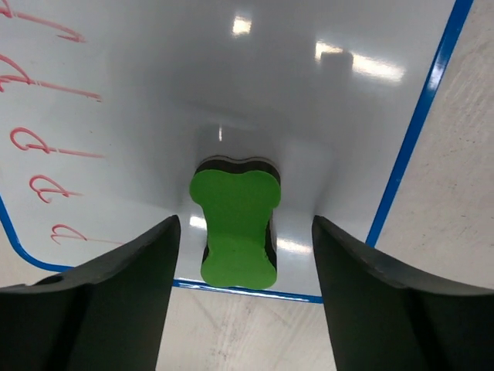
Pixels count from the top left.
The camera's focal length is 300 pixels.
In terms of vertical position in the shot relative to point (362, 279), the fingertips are further up.
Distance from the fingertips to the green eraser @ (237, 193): 22 mm.
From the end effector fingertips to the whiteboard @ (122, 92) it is 83 mm.
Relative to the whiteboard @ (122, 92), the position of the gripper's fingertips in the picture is lower.
